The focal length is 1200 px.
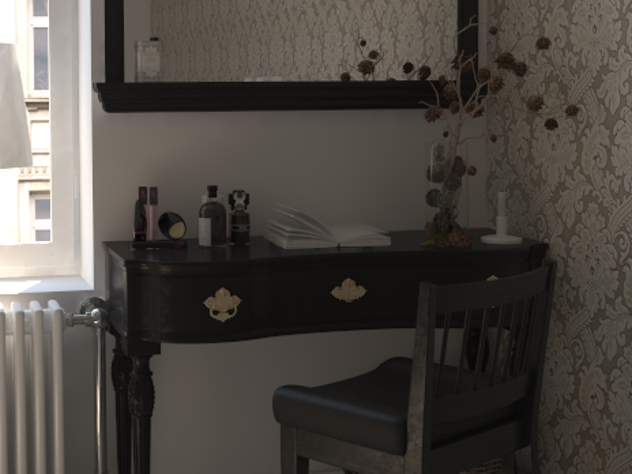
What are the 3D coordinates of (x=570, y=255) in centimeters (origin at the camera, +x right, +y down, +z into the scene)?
(63, 4, 308)

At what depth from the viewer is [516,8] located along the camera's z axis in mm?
3259

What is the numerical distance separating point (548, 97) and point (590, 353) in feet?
2.13

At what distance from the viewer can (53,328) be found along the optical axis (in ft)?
9.76

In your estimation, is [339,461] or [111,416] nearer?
[339,461]

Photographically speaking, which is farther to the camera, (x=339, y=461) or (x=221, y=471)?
(x=221, y=471)

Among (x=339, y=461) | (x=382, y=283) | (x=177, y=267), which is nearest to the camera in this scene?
(x=339, y=461)

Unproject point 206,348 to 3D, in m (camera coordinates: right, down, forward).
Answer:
(-0.30, 0.30, 3.28)

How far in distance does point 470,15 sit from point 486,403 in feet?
4.30

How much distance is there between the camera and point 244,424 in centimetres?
334

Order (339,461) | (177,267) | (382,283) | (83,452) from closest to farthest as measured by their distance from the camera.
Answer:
(339,461), (177,267), (382,283), (83,452)

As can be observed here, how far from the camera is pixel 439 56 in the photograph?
3.39 metres

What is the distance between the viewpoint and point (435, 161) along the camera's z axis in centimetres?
315

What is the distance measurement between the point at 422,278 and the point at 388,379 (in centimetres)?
35

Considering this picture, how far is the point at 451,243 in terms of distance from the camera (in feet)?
10.2

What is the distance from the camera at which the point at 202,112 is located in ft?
10.5

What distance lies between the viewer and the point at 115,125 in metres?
3.12

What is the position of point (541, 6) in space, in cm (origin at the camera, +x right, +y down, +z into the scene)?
(58, -60, 314)

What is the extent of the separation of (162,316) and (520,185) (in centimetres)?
107

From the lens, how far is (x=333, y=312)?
298 cm

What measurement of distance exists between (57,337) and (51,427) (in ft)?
0.88

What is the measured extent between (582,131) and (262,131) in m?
0.83
